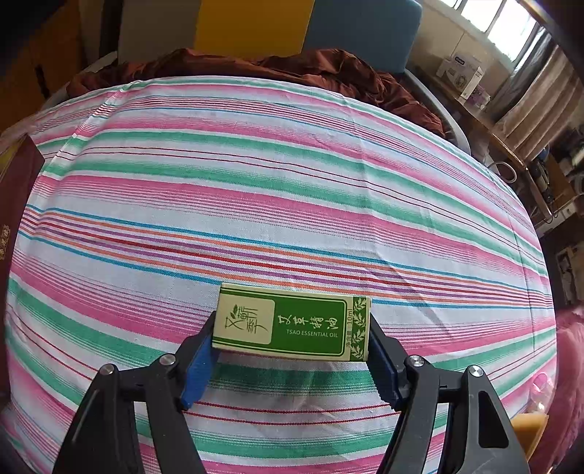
Question: Can you tell how far the striped cloth at pixel 292,182 is from the camera? Tell me briefly.
Answer: Depth: 169mm.

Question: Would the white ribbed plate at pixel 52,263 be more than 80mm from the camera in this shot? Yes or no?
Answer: I don't see a white ribbed plate.

